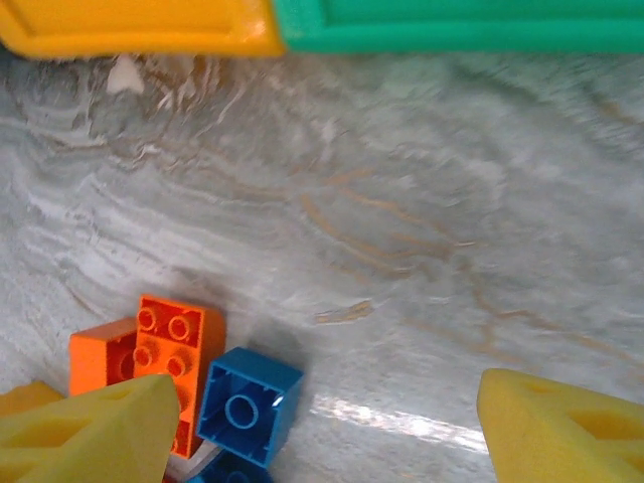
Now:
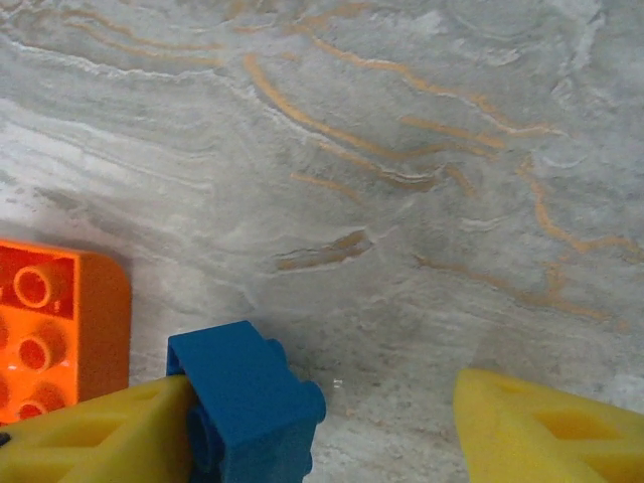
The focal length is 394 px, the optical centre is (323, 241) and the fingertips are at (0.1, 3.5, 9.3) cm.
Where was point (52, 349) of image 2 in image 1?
[185, 364]
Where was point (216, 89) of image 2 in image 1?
[283, 213]
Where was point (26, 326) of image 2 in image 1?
[172, 350]
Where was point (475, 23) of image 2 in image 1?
[433, 182]
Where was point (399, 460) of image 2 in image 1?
[394, 454]
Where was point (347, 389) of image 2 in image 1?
[360, 403]
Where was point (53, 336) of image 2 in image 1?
[186, 357]
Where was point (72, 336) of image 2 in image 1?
[196, 358]
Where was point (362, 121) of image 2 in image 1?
[368, 235]
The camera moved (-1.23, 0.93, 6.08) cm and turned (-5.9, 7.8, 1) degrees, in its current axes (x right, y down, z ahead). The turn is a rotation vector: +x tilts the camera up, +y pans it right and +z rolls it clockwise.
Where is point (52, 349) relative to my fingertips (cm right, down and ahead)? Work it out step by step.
Same point in image 1: (185, 364)
Lens distortion: small
With the camera's turn undone = (185, 364) rotated by (5.9, -7.8, -1) degrees = (128, 329)
Disparity in x = 128 − 52 = 76 px
Pixels from centre = 128 − 323 = -195 px
Depth = (focal length × move right − pixels from centre × move ahead) / disparity = (394 × (-1.23) − (-195) × 6.08) / 76 = (-484.62 − (-1185.6)) / 76 = 700.98 / 76 = 9.2 cm
Right of the camera = (x − centre x) × depth / focal length = (52 − 323) × 9.2 / 394 = -6.3 cm
Down from the camera = (y − centre y) × depth / focal length = (349 − 241) × 9.2 / 394 = 2.5 cm
Offset = (right, down, depth) − fingertips = (-6.3, 2.5, 9.2) − (0.1, 3.5, 9.3) = (-6.4, -1.0, -0.1) cm
Is that point where the fingertips would close? no
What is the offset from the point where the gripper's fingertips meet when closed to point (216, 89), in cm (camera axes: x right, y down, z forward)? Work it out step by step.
Same point in image 1: (283, 213)
Lens distortion: small
With the camera's turn undone = (283, 213) rotated by (5.9, -7.8, -1) degrees = (226, 172)
Disparity in y = 172 − 89 = 83 px
Pixels from centre = 172 − 241 = -69 px
Depth = (focal length × move down − pixels from centre × move ahead) / disparity = (394 × 0.93 − (-69) × 6.08) / 83 = (366.42 − (-419.52)) / 83 = 785.94 / 83 = 9.5 cm
Right of the camera = (x − centre x) × depth / focal length = (216 − 323) × 9.5 / 394 = -2.6 cm
Down from the camera = (y − centre y) × depth / focal length = (89 − 241) × 9.5 / 394 = -3.7 cm
Offset = (right, down, depth) − fingertips = (-2.6, -3.7, 9.5) − (0.1, 3.5, 9.3) = (-2.7, -7.2, 0.2) cm
Is that point where the fingertips would close? no
